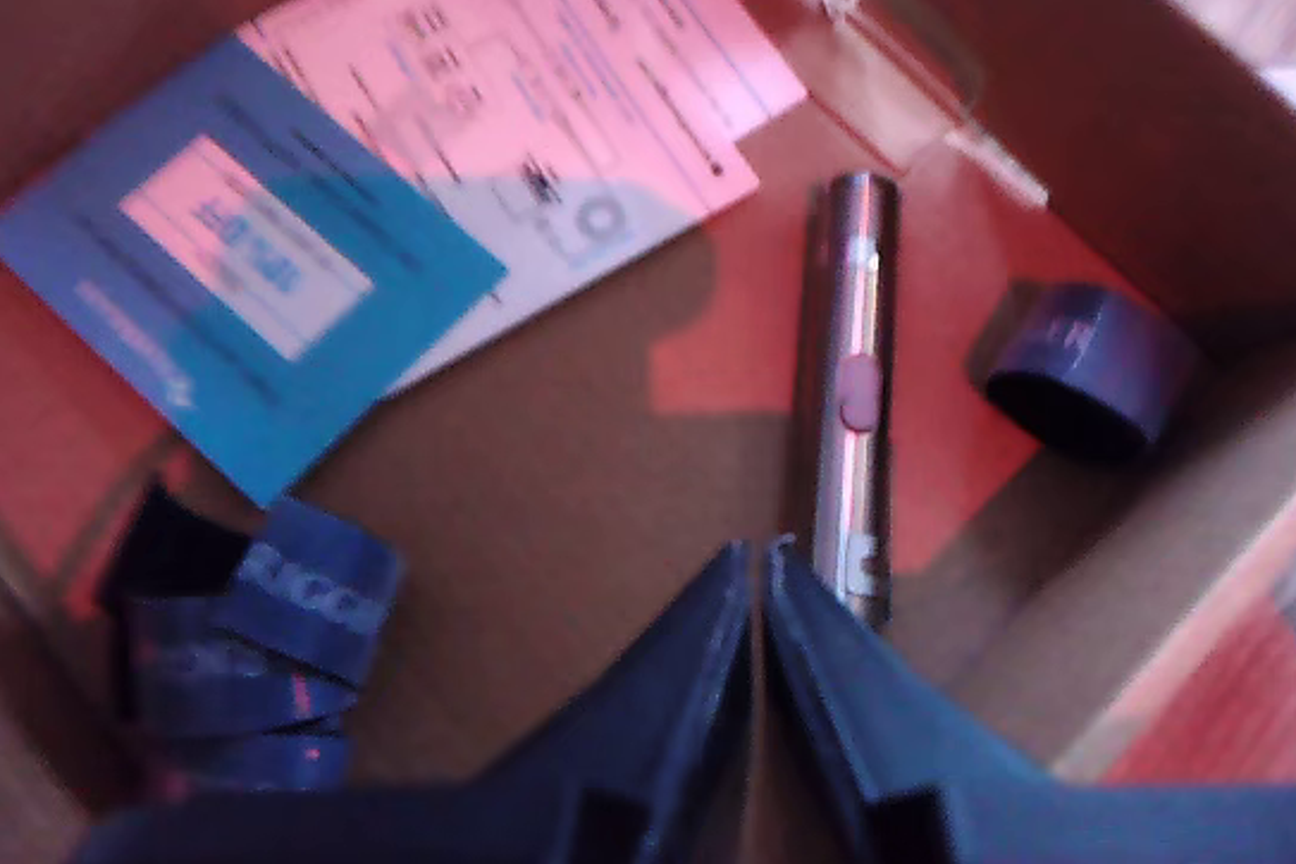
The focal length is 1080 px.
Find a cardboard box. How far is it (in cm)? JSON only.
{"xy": [1084, 70], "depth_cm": 19.4}
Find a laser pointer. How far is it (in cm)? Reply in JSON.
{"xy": [846, 387], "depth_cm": 19.7}
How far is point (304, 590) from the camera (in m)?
0.164
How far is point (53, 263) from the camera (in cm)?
20.6
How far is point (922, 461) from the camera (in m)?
0.211
